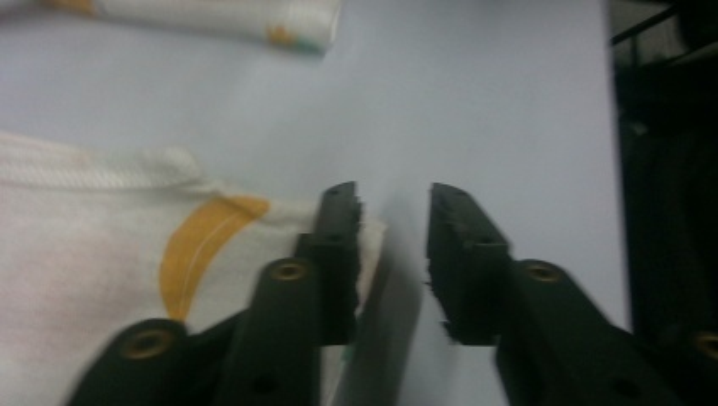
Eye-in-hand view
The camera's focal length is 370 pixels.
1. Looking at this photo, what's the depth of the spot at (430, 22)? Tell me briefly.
The camera is 18.1 cm from the spot at (430, 22).
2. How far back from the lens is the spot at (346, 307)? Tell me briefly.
Roughly 7.8 cm.
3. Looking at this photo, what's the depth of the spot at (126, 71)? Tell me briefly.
Roughly 14.5 cm from the viewpoint.
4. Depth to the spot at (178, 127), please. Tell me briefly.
It's roughly 13.6 cm from the lens.
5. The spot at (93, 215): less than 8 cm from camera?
No
